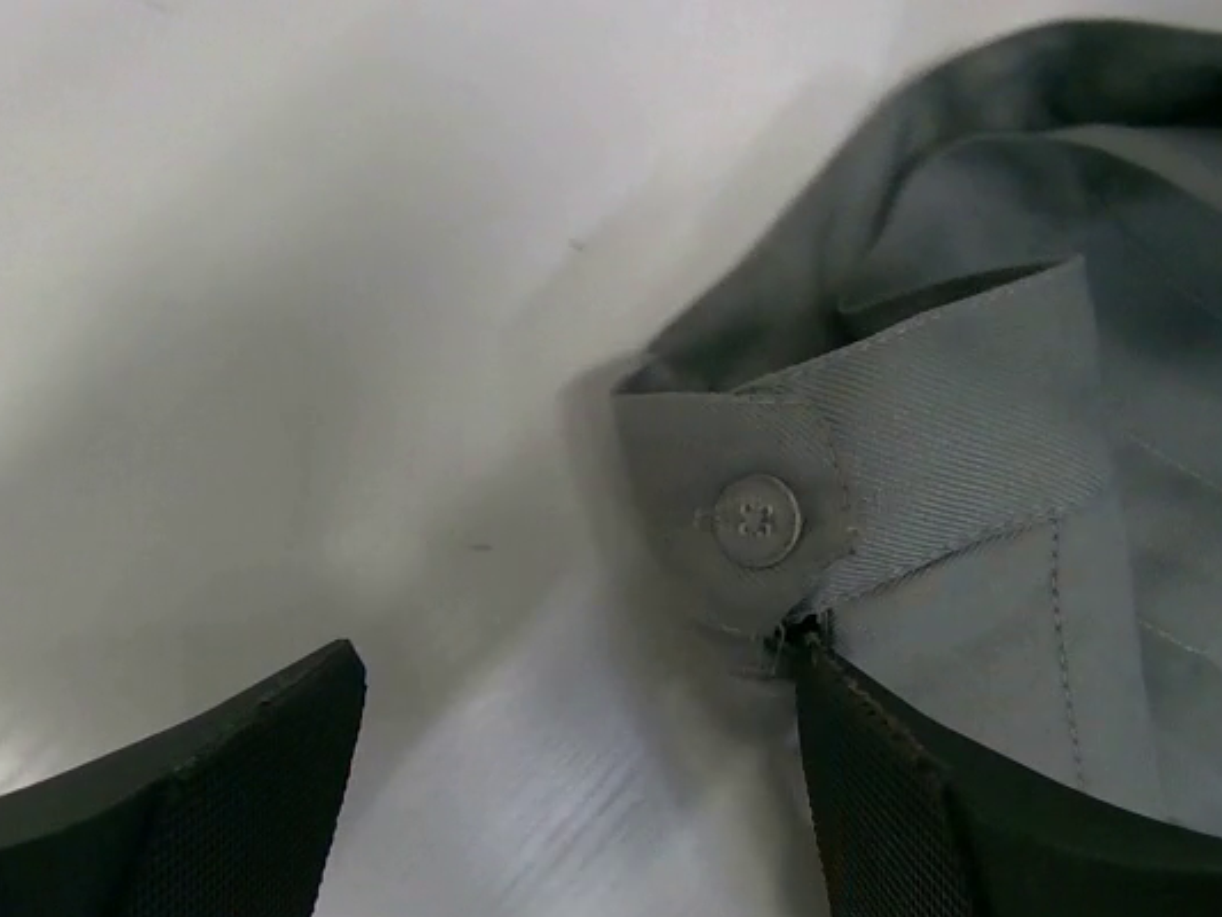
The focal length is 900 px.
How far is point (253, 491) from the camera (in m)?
0.159
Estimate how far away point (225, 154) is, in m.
0.154
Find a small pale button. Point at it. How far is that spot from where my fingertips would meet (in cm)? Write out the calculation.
Where the fingertips would meet: pixel (573, 659), depth ≈ 14.9 cm
Small pale button: pixel (755, 516), depth ≈ 15.7 cm
Ahead = object depth − fingertip depth = 15.7 − 14.9 = 0.8 cm
Right of the fingertips ≈ 3.1 cm
Down from the fingertips ≈ -2.4 cm
Total distance = √(ahead² + right² + down²) = √(0.8² + 3.1² + (-2.4)²) = 4.0 cm
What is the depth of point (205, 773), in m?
0.093
